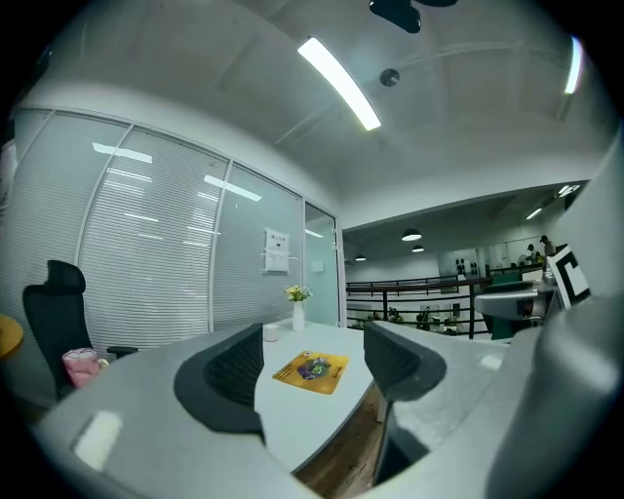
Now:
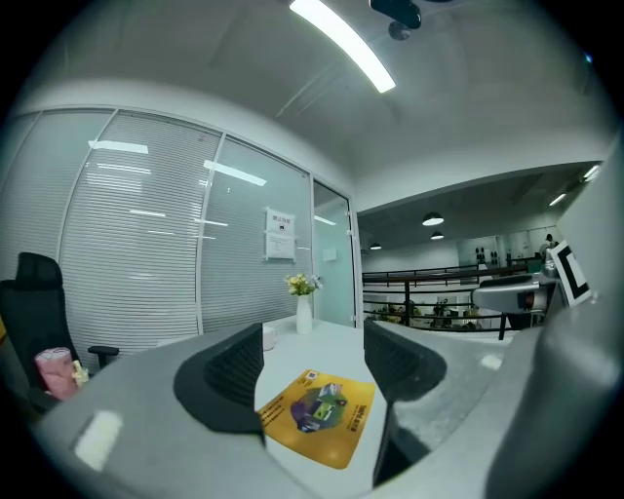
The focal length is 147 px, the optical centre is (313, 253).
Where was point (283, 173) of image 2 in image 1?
[280, 197]
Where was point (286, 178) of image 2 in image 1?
[282, 201]
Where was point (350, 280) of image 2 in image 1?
[335, 289]
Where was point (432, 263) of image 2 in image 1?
[413, 274]
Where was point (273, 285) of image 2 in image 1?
[271, 293]
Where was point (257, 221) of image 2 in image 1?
[258, 238]
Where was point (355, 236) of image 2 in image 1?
[340, 250]
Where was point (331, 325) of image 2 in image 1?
[319, 324]
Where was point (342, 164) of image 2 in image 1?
[331, 185]
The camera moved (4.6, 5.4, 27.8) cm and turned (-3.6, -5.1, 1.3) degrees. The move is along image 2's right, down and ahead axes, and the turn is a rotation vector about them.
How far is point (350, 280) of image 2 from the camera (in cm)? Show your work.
Match in image 1: (335, 289)
Lens distortion: small
With the camera's turn undone = (335, 289) rotated by (3.6, 5.1, -1.3) degrees = (349, 279)
Disparity in x = 349 - 350 = -1 px, too small to triangulate
Depth by eye ≈ 223.3 cm
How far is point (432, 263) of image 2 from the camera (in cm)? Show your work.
Match in image 1: (413, 274)
Lens distortion: too large to triangulate
Depth by eye ≈ 431.8 cm
